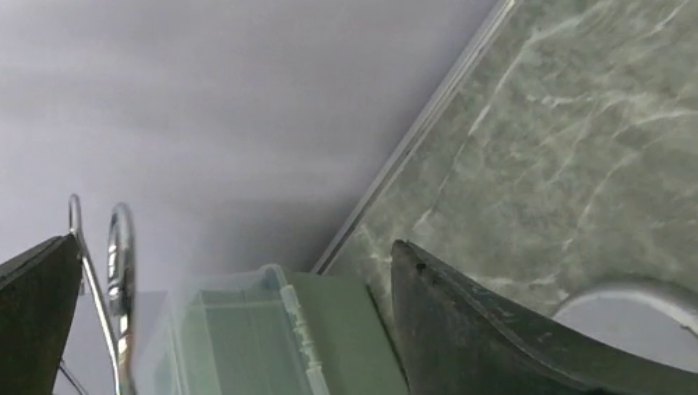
Prompt: Quick one: the surface at column 155, row 244 or the surface at column 510, row 210, which is farther out from the camera?
Response: surface at column 155, row 244

Prompt: Where along the depth axis is the surface at column 292, row 260, counting from the camera, in m?
Response: 0.792

Prompt: Estimate the distance that separates the surface at column 191, row 306 and the surface at column 23, row 271. Answer in m.
Response: 0.442

Prompt: What's the as-the-crow-flies distance from the surface at column 510, row 210 to the surface at column 376, row 177, in m?
Response: 0.209

Prompt: From where the camera is, is the surface at column 191, row 306 the more distant one compared to the surface at column 23, row 271? Write 1 for yes and 0 for no.
Response: 1

Prompt: need distance the surface at column 60, row 145 to the surface at column 292, row 260
Answer in m.
Response: 0.357

Prompt: Which one is closer up, the surface at column 60, row 145 or the surface at column 376, row 177?
Response: surface at column 60, row 145

